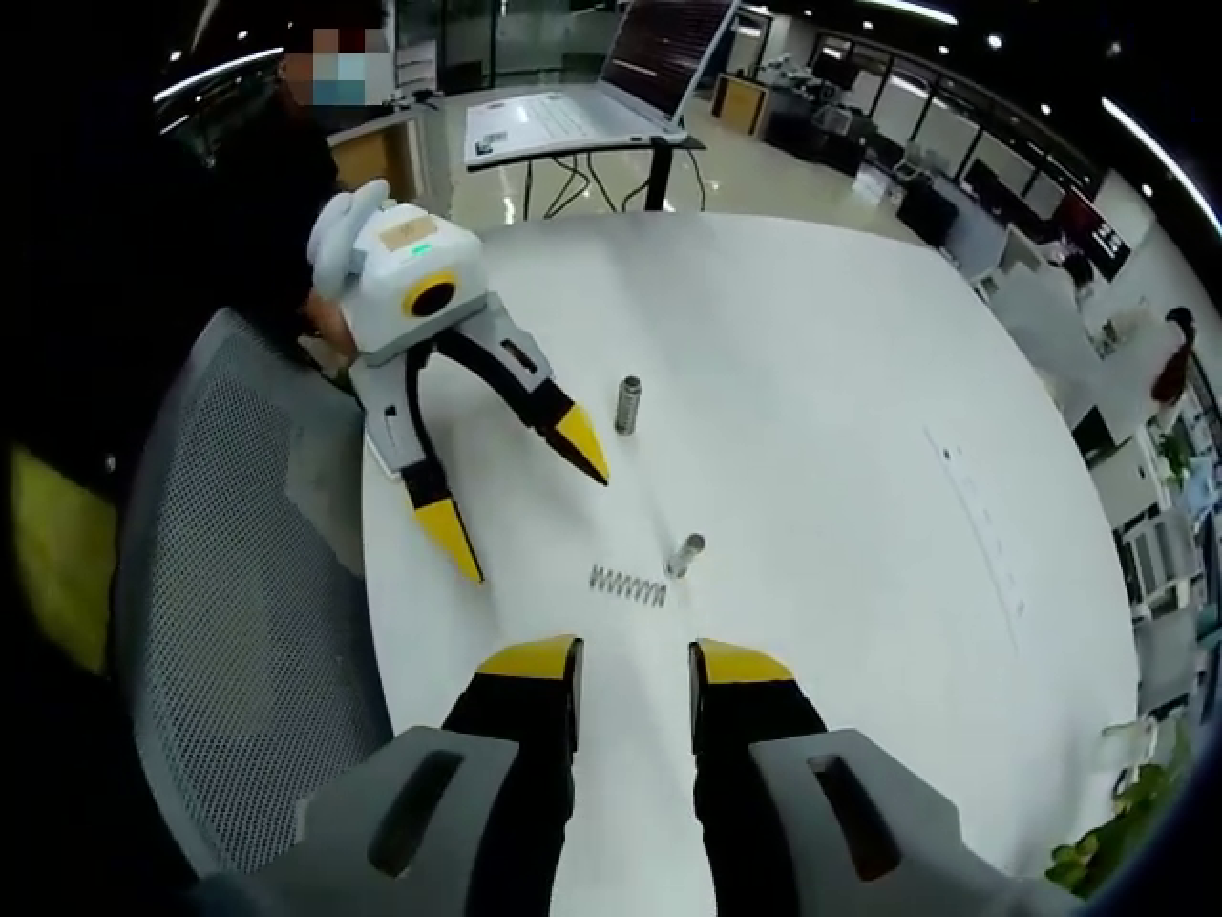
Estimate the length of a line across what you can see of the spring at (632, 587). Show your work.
Actual size ≈ 5.3 cm
Edges: (591, 576), (665, 597)
Size in pixels = √((665 - 591)² + (597 - 576)²) = 77 px
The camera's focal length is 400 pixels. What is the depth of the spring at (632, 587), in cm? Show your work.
Distance from the camera = focal length × actual size / size in pixels = 400 × 5.3 / 77 = 27.5 cm
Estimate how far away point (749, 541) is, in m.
0.293
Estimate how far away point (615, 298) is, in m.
0.409
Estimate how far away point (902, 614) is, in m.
0.272
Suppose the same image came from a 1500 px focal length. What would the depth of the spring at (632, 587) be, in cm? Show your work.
Distance from the camera = focal length × actual size / size in pixels = 1500 × 5.3 / 77 = 103.2 cm
